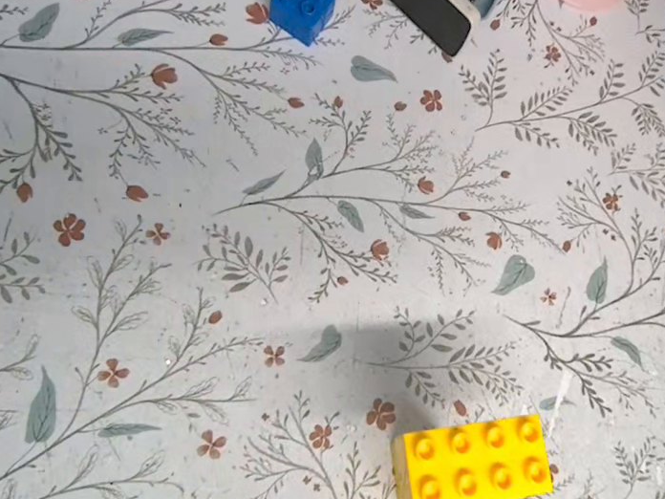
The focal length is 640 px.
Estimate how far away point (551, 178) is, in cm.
44.7
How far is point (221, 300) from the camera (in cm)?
36.5
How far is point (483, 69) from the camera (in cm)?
46.0
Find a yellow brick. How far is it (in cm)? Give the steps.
Location: (484, 463)
Opposite edges: (396, 478), (547, 454)
Apparent size = sqrt((547 - 396)^2 + (478 - 454)^2) = 153 px
Physical size: about 6.8 cm
Distance from the camera = focal length * physical size / apparent size = 640 * 6.8 / 153 = 28.4 cm
